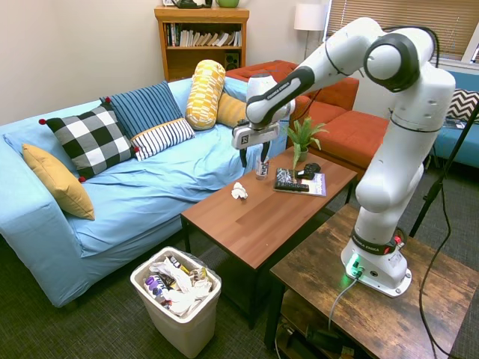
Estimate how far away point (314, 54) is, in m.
0.771
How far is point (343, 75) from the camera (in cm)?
76.1
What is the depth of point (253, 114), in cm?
89.8
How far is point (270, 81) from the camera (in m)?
0.961
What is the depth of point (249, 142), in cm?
108.7
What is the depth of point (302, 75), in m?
0.774
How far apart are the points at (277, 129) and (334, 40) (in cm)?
44.6
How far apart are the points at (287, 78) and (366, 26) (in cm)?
21.6
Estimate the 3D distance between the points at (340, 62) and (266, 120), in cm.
25.6
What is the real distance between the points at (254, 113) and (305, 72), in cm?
19.2
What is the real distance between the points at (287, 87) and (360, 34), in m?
0.211
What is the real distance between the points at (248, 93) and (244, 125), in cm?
11.0
